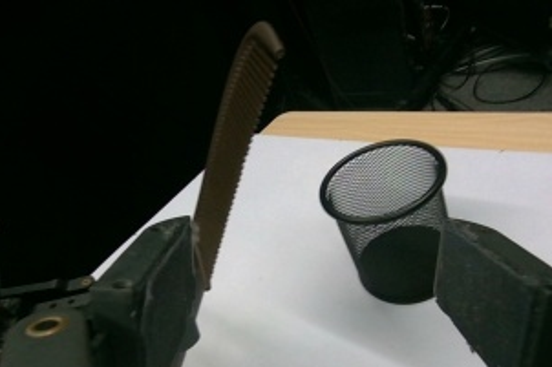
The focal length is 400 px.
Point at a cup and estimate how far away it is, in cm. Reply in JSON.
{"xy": [382, 199], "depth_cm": 32.0}
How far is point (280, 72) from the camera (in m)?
1.526
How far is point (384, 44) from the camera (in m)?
1.516
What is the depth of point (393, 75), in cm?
160.4
